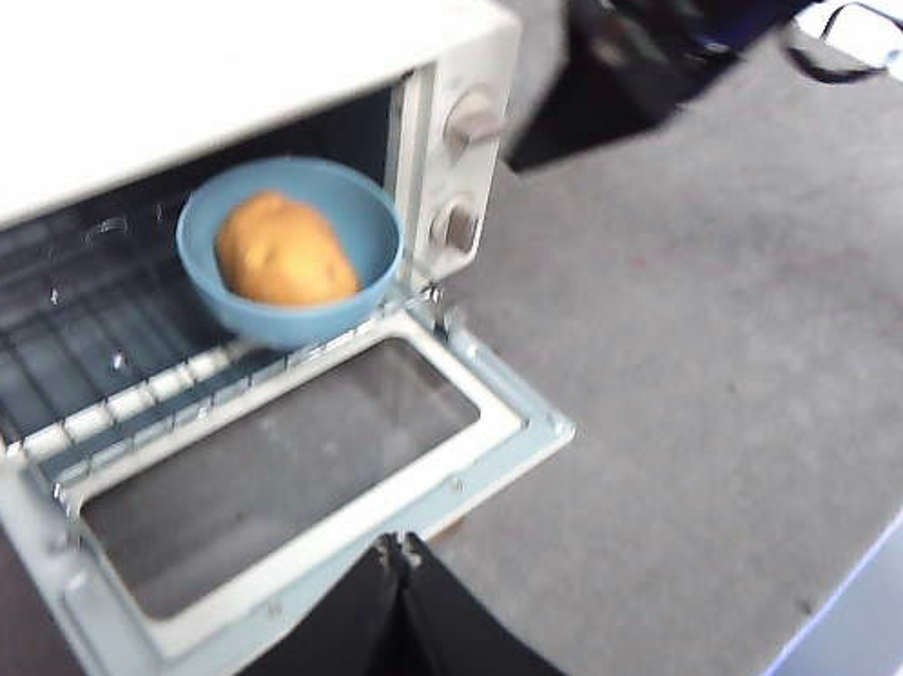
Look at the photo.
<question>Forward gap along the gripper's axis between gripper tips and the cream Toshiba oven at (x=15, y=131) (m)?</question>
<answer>0.279 meters.</answer>
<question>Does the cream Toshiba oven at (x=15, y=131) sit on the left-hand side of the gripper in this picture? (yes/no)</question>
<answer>Yes.</answer>
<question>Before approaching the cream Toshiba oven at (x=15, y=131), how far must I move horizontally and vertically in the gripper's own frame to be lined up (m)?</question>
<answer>Left by 0.170 meters and up by 0.052 meters.</answer>
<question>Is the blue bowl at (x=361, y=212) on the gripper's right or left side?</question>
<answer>Left.</answer>
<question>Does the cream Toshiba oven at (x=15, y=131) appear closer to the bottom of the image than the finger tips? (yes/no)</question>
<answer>No.</answer>
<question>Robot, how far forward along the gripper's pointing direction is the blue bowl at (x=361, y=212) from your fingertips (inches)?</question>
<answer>14.7 inches.</answer>
